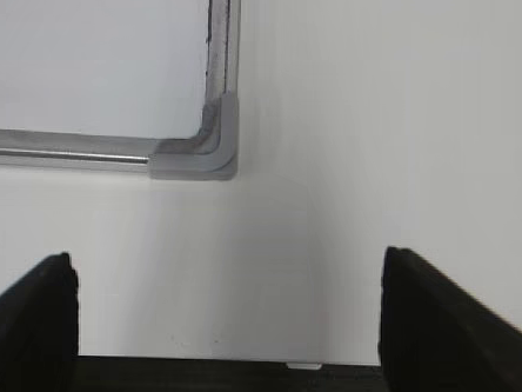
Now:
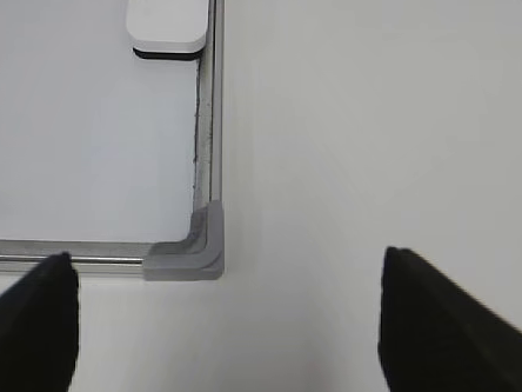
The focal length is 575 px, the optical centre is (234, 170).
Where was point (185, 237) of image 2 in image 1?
[195, 133]
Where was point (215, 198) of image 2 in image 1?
[230, 88]
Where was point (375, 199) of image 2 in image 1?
[412, 93]
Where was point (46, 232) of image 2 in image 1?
[40, 121]
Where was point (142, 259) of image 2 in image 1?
[148, 158]
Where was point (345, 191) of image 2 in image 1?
[378, 82]
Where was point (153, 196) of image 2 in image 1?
[159, 82]
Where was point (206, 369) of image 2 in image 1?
[215, 276]
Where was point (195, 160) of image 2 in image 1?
[209, 40]
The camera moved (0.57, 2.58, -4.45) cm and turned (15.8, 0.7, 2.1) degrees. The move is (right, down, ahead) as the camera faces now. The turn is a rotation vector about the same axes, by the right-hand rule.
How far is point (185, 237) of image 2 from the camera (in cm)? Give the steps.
In image 1: (195, 133)
Lens distortion: small
Without the rotation = (195, 133) rotated by (-15.8, -0.7, -2.1) degrees = (189, 295)
Shift in y = 295 - 237 = 58 px
Pixels from centre = 295 - 170 = 125 px
Depth = (focal length * move down - pixels from centre * move ahead) / shift = (575 * 2.58 - 125 * (-4.45)) / 58 = (1483.5 - (-556.25)) / 58 = 2039.75 / 58 = 35.2 cm
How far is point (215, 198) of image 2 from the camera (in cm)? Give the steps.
In image 1: (230, 88)
Lens distortion: small
Without the rotation = (230, 88) rotated by (-15.8, -0.7, -2.1) degrees = (223, 248)
Shift in y = 248 - 198 = 50 px
Pixels from centre = 248 - 170 = 78 px
Depth = (focal length * move down - pixels from centre * move ahead) / shift = (575 * 2.58 - 78 * (-4.45)) / 50 = (1483.5 - (-347.1)) / 50 = 1830.6 / 50 = 36.6 cm
